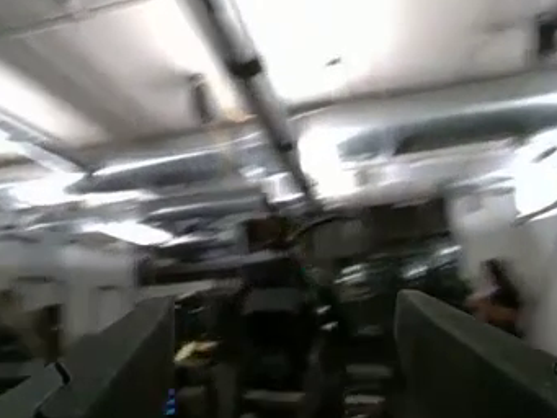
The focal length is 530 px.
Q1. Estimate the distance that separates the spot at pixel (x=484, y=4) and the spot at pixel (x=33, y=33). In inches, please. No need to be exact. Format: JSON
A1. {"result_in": 109}

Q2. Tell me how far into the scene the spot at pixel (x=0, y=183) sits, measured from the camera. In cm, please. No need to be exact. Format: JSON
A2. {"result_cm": 436}

